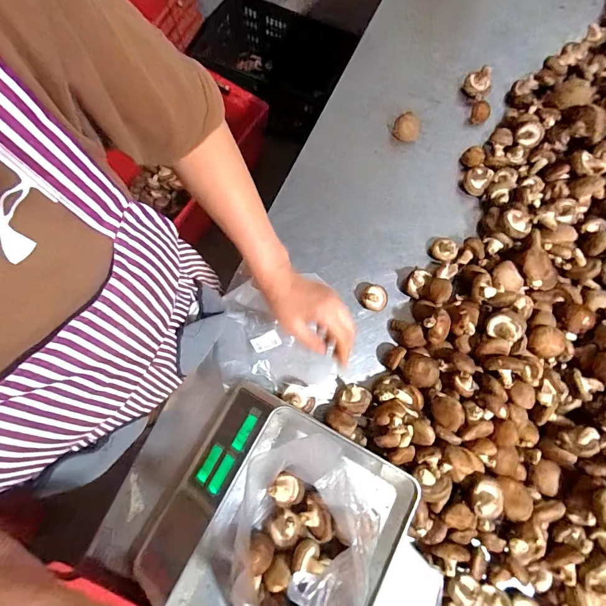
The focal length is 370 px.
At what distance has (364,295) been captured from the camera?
26.45 inches

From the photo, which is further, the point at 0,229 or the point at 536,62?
the point at 536,62

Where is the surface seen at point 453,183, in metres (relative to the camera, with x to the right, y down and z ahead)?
(0.306, -0.243, 0.755)

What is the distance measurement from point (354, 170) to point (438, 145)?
7.19 inches

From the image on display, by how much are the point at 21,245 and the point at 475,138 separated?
82.0cm

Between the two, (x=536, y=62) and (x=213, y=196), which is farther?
(x=536, y=62)

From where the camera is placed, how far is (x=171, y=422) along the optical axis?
2.149 feet

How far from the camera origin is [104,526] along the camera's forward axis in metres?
0.57

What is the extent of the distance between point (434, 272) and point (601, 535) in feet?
1.51

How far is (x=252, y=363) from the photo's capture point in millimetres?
639

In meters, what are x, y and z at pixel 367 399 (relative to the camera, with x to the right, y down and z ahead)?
(0.106, 0.159, 0.614)

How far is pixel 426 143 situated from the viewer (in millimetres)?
773

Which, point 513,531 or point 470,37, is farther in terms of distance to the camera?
point 470,37

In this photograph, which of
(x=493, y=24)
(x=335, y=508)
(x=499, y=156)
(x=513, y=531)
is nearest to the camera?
(x=335, y=508)

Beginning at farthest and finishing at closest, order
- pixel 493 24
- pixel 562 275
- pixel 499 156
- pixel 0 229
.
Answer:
pixel 493 24, pixel 499 156, pixel 562 275, pixel 0 229

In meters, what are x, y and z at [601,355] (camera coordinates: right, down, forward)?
(0.479, 0.084, 0.597)

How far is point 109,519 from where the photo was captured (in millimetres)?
582

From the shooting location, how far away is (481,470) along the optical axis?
0.57 metres

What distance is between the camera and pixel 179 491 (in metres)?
0.58

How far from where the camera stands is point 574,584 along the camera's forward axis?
20.74 inches

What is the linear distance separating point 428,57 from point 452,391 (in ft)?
2.30

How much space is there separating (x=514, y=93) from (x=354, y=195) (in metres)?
0.41

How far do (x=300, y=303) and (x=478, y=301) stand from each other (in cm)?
35.0
